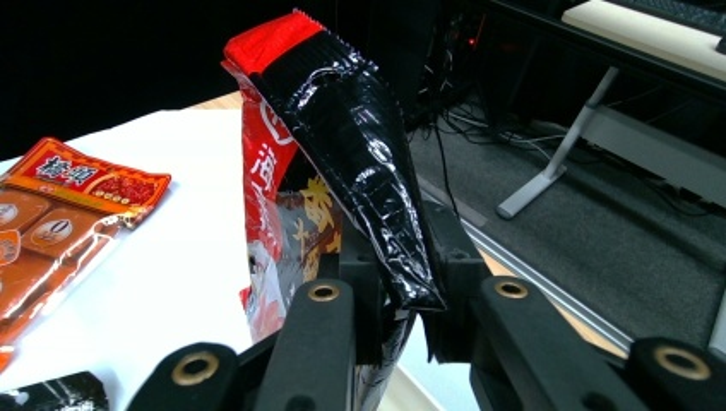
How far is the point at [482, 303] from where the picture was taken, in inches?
approx. 2.7 in
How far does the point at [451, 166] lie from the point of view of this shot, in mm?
approx. 1691 mm
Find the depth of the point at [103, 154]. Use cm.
approx. 50.8 cm
